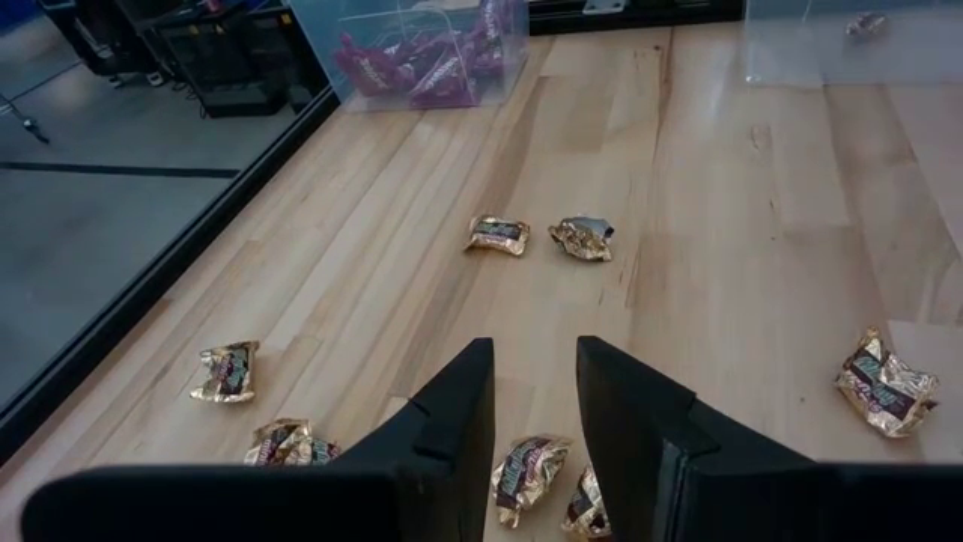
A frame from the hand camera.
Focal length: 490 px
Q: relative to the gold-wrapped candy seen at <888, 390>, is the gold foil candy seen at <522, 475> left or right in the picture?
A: left
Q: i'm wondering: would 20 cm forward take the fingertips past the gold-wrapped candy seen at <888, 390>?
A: yes
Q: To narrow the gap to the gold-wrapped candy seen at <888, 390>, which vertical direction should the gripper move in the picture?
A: down
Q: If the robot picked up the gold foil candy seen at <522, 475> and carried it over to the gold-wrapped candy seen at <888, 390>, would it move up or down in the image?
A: up
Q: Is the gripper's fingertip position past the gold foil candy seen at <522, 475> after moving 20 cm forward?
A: yes
